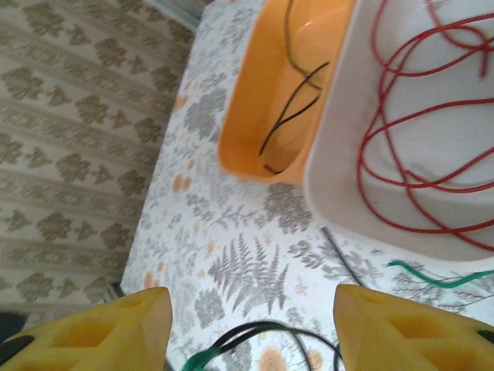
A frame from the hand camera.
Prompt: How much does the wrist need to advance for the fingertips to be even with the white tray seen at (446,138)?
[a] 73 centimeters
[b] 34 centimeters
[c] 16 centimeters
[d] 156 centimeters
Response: c

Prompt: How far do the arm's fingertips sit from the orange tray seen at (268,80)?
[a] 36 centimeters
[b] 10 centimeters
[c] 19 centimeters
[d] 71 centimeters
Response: a

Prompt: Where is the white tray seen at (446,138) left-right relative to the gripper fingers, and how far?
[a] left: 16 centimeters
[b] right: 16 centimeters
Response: b

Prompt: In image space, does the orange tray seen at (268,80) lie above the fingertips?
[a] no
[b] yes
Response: b

